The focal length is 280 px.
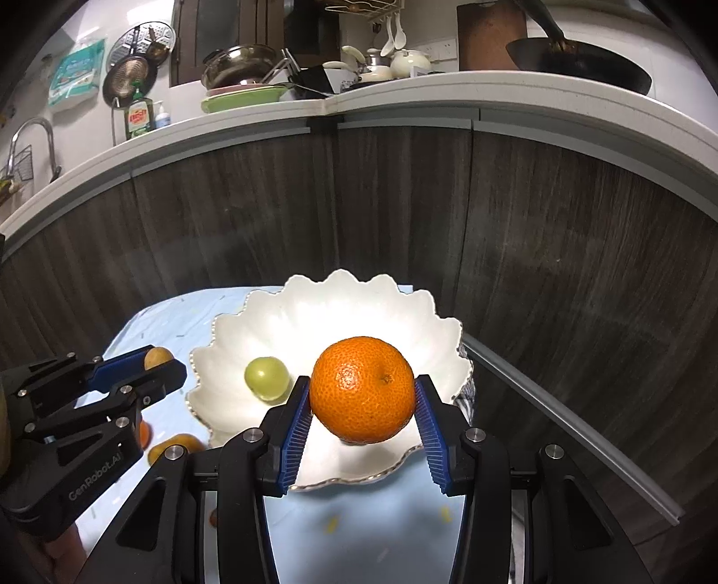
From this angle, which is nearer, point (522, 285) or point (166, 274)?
point (522, 285)

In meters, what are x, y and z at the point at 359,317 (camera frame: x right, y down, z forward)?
(-0.004, 0.012, 0.364)

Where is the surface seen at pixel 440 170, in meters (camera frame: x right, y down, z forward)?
(0.111, -0.196, 0.347)

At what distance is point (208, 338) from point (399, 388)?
0.36m

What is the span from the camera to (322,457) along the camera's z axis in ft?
0.74

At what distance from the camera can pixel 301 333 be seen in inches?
14.30

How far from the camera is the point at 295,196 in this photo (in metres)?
0.58

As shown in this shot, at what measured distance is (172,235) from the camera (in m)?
0.46

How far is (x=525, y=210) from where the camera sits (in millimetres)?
266

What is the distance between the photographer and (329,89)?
0.82m

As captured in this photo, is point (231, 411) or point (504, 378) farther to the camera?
point (504, 378)

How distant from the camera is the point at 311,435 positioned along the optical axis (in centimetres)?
24.8

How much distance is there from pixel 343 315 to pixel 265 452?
30.1cm

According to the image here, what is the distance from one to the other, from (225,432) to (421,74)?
3.386 feet

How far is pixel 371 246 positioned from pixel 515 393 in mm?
401

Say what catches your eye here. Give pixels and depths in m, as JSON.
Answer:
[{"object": "green grape", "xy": [266, 378], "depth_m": 0.259}]

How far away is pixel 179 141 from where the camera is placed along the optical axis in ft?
1.20

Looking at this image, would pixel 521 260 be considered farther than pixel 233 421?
Yes
